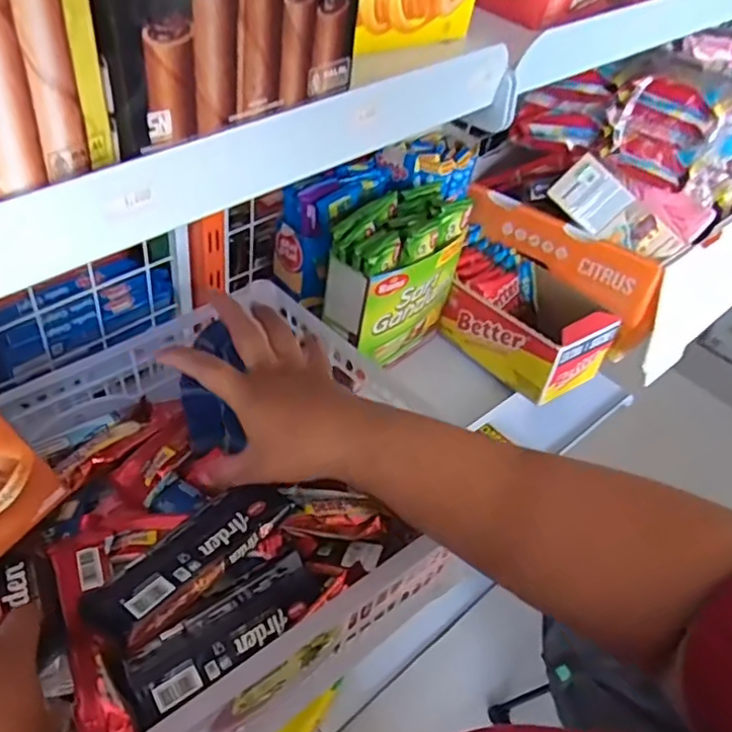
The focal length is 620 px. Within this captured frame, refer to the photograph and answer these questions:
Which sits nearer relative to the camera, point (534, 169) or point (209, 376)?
point (209, 376)

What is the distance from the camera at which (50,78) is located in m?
0.185

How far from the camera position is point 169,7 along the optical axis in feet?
0.662

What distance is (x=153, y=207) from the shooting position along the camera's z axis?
23.0cm

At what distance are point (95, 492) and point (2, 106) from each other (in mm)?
398

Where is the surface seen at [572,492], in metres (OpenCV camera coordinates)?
(0.118, 0.075, 0.374)

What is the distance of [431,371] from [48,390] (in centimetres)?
49.3

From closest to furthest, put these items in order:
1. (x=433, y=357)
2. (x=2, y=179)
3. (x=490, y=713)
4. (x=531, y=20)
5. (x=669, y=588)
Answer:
1. (x=2, y=179)
2. (x=669, y=588)
3. (x=531, y=20)
4. (x=433, y=357)
5. (x=490, y=713)

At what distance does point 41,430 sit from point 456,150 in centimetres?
56.0

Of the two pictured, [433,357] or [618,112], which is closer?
[618,112]

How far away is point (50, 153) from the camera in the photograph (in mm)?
197

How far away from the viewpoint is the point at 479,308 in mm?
750

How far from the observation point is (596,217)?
0.770 m

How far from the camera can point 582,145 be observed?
78.4cm

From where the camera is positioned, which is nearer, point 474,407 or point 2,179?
point 2,179

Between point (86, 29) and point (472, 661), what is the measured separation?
1414 mm

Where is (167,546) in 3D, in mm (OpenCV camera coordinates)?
(-142, 130, 423)

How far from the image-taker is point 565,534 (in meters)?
0.370

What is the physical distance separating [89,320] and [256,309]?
0.792 feet

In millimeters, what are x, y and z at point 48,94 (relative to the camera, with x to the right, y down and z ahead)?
(-96, -80, 187)

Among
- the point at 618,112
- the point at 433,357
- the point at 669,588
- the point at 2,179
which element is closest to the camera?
the point at 2,179

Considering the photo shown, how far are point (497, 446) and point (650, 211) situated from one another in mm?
515

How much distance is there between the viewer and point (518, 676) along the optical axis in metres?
1.340
